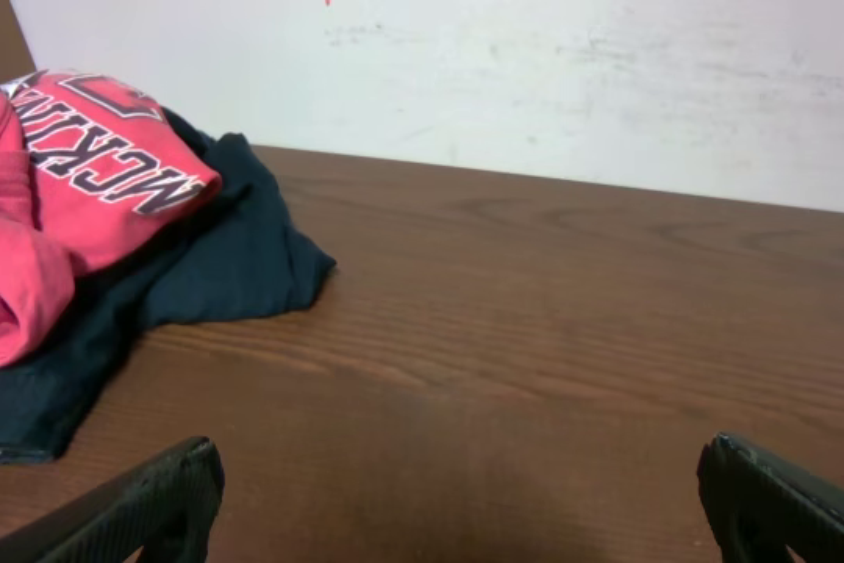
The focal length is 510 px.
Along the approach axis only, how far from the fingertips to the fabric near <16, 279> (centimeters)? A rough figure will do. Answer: about 15 cm
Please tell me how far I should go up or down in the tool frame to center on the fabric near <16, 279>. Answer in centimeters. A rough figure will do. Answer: 4 cm down
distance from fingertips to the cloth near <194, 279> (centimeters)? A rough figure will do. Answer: about 31 cm
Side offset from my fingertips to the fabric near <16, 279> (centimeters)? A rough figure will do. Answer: 22 cm to the left
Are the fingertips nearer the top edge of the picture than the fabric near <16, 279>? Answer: no
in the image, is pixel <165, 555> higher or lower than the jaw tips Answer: lower
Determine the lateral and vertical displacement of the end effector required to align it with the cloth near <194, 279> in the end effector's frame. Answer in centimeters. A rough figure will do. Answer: 18 cm to the left, 8 cm down
